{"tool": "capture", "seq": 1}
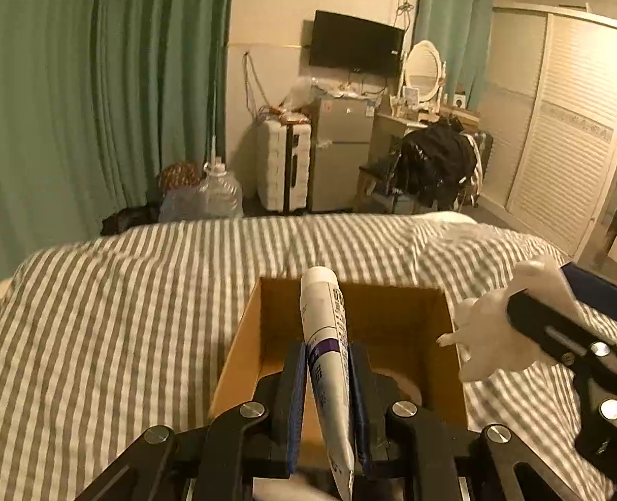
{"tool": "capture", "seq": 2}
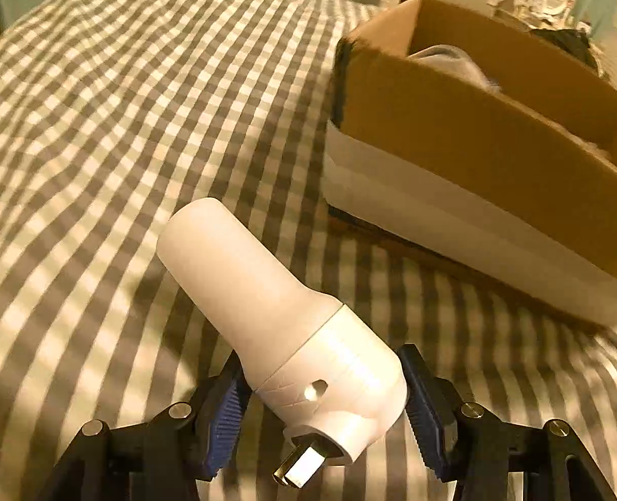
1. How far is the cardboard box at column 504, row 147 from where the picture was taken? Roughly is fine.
102 millimeters
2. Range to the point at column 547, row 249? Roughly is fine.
124 millimeters
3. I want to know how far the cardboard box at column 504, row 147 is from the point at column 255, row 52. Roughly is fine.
228 millimeters
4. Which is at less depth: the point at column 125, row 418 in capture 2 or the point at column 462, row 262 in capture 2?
The point at column 125, row 418 in capture 2
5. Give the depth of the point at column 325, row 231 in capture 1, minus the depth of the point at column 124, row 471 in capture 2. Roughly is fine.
513 millimeters
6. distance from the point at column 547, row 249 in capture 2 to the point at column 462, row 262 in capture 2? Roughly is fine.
53 millimeters
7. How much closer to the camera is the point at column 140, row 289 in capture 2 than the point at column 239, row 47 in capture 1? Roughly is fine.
1640 millimeters
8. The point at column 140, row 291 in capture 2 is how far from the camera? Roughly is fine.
125 millimeters
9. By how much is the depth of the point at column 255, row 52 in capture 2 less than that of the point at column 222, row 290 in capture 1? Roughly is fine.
198 millimeters
